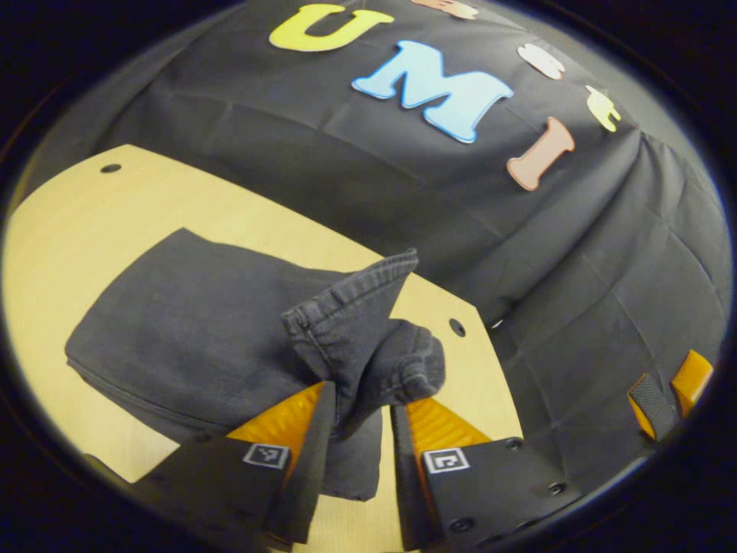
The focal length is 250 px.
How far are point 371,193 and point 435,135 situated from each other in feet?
0.933

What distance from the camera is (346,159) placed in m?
0.649

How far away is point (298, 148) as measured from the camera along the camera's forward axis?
2.062 feet

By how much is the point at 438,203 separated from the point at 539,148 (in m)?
0.419

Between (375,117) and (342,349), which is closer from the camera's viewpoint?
(342,349)

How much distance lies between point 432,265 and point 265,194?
63.6cm

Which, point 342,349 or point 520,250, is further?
point 520,250

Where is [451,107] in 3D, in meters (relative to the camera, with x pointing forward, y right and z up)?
(0.526, 0.244, 0.560)

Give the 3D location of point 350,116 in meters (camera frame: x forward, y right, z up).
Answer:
(0.568, -0.051, 0.526)

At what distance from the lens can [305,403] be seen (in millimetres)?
98

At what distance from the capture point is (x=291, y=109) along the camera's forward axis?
1.807ft

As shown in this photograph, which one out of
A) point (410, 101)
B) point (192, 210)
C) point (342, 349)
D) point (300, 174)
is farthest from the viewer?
point (300, 174)

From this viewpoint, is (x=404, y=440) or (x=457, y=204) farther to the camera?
(x=457, y=204)

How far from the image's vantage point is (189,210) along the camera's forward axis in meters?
0.388

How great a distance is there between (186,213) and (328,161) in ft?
1.446

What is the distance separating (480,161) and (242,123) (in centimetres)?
76.9

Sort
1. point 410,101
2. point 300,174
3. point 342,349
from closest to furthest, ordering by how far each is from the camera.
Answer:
point 342,349
point 410,101
point 300,174

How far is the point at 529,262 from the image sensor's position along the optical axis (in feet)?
2.666

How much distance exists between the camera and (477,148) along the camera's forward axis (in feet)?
1.958

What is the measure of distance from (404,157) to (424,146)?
0.073 m

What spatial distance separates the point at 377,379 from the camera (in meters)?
0.111

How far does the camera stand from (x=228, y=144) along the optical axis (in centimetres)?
60.6

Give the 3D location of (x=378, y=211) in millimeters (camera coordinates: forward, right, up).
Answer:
(745, 30, 231)
